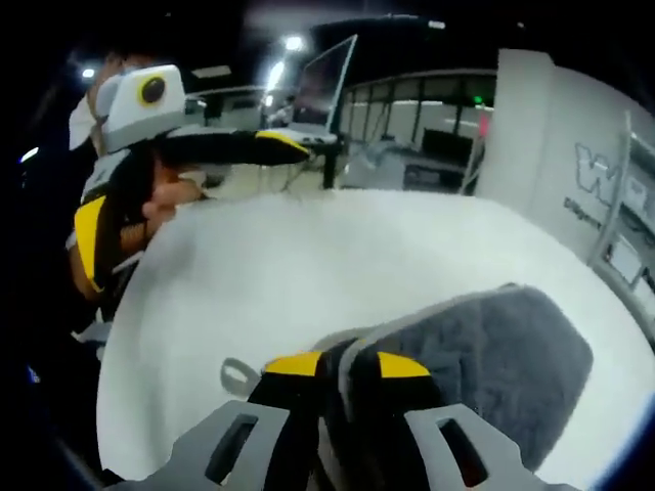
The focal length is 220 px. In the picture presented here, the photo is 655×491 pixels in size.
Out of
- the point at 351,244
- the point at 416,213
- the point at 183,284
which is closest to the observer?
the point at 183,284

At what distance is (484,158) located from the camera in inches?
81.38

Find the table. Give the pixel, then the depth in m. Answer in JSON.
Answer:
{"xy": [307, 266], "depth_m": 0.254}

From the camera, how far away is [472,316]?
17.9 centimetres

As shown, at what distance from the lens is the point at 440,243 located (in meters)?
0.347

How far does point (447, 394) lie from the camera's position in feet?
0.398

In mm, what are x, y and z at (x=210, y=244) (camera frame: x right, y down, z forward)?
(-184, -15, 268)

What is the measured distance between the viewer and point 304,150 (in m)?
0.171

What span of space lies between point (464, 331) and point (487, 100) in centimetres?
381.6

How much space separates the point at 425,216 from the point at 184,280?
453 millimetres

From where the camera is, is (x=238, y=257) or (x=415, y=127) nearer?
(x=238, y=257)

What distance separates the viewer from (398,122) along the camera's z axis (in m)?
3.898

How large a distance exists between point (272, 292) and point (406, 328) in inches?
5.26

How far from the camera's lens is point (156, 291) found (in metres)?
0.179

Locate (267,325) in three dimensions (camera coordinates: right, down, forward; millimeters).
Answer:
(-64, 62, 177)

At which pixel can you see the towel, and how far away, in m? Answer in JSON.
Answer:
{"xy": [492, 359], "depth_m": 0.143}

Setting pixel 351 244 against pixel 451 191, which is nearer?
pixel 351 244

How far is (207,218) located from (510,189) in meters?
2.825

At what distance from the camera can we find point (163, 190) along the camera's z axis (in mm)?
138
